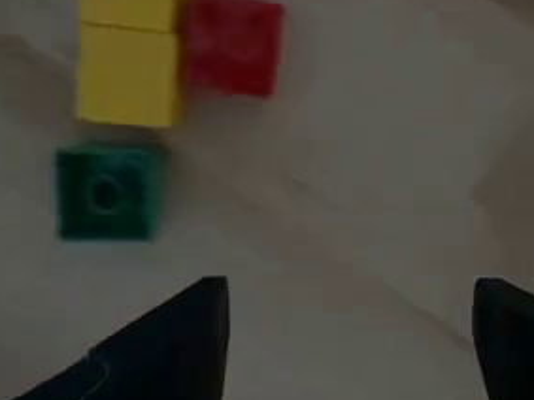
Tell me if the small green block would slide into a 7 cm opening without touching the sides.

yes

What is the distance between the camera and the small green block? Use cm.

around 20.8 cm

